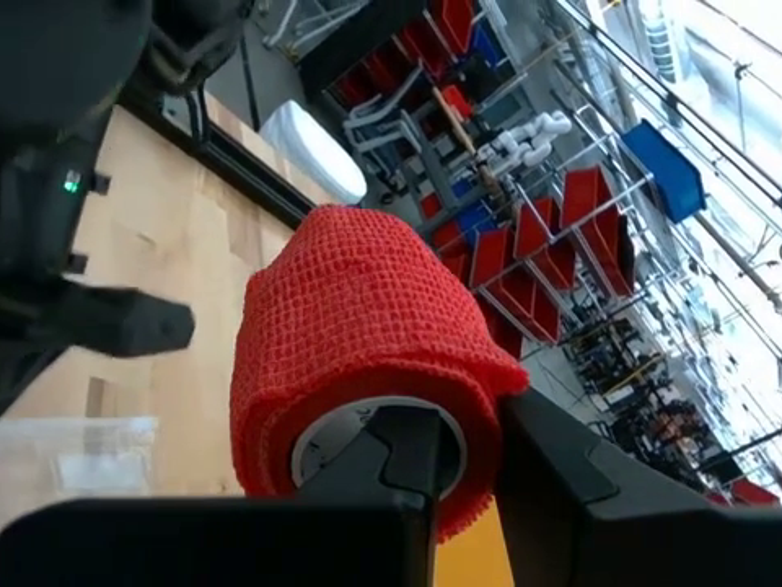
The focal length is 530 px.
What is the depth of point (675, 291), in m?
4.265
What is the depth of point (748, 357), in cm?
402.6
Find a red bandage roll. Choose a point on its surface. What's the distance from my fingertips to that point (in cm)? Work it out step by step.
Where the fingertips would meet: at (466, 386), depth ≈ 10.9 cm
Red bandage roll: at (364, 328), depth ≈ 8.6 cm
Forward = object depth - fingertip depth = 8.6 - 10.9 = -2.3 cm
Right of the fingertips ≈ -1.9 cm
Down from the fingertips ≈ -1.3 cm
Total distance = √(forward² + right² + down²) = √((-2.3)² + (-1.9)² + (-1.3)²) = 3.3 cm
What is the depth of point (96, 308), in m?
0.211
